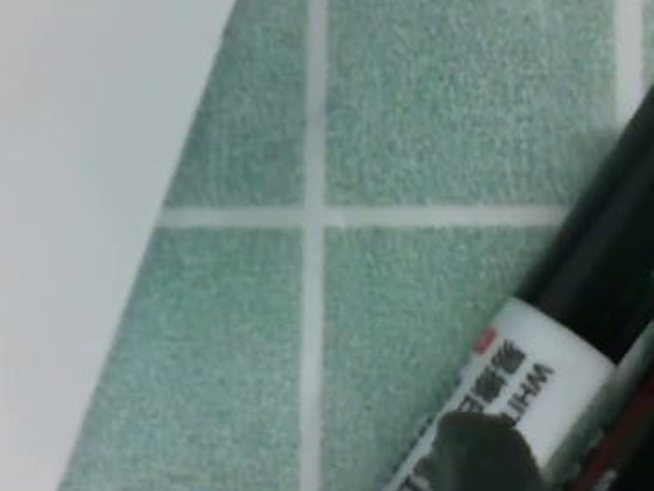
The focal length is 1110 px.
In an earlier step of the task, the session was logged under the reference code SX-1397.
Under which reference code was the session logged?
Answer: SX-1397
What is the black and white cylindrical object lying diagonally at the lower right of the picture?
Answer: A whiteboard marker
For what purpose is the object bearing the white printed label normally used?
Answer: Writing on whiteboards
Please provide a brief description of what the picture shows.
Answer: The picture shows a green surface with pale grid lines, a plain white area on the left, and a black and white marker lying diagonally at the lower right beside a partly visible dark and red object.
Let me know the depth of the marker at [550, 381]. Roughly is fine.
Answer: 0.13 m
